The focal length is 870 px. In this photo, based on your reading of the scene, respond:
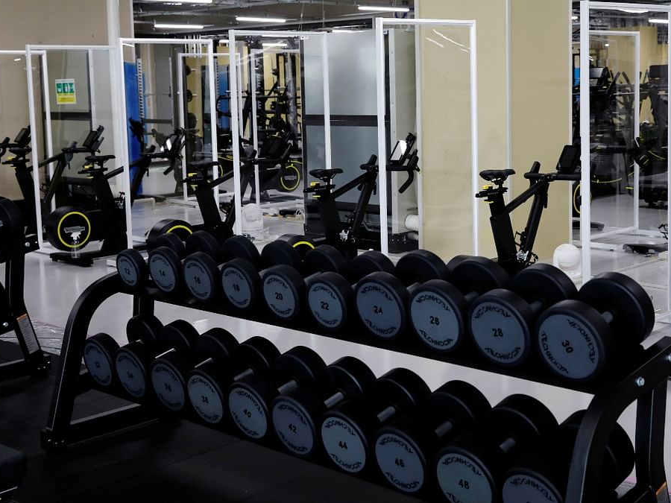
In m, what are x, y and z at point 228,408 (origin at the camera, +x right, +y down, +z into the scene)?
(-0.36, 0.53, 2.97)

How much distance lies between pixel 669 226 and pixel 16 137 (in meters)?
6.41

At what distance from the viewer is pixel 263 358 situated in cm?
309

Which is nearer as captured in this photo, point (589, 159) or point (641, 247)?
point (589, 159)

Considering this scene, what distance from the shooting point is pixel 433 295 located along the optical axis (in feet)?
7.67

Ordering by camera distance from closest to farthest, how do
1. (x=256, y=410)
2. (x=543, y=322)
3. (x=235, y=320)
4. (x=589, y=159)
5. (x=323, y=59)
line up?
1. (x=543, y=322)
2. (x=256, y=410)
3. (x=589, y=159)
4. (x=235, y=320)
5. (x=323, y=59)

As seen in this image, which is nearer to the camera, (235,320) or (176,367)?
(176,367)

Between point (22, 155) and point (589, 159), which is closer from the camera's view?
point (589, 159)

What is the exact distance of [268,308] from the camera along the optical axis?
9.42 ft

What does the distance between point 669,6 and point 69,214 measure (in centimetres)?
469

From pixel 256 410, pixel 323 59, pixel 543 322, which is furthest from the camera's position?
pixel 323 59

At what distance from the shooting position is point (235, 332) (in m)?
5.09

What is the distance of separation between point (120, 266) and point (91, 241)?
4172mm

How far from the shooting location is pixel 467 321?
7.55 feet

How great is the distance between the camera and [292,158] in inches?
382

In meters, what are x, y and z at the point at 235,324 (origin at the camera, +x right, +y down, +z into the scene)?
(-0.60, 0.44, 5.28)

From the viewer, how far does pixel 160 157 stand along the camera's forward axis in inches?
299

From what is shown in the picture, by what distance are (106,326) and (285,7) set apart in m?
4.54

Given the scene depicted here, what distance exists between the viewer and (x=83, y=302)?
3.41 m

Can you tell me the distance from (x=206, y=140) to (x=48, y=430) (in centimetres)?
535

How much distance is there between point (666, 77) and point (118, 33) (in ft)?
15.2

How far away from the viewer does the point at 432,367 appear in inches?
171

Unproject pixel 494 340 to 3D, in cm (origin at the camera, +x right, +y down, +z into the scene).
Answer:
(41, 23, 224)
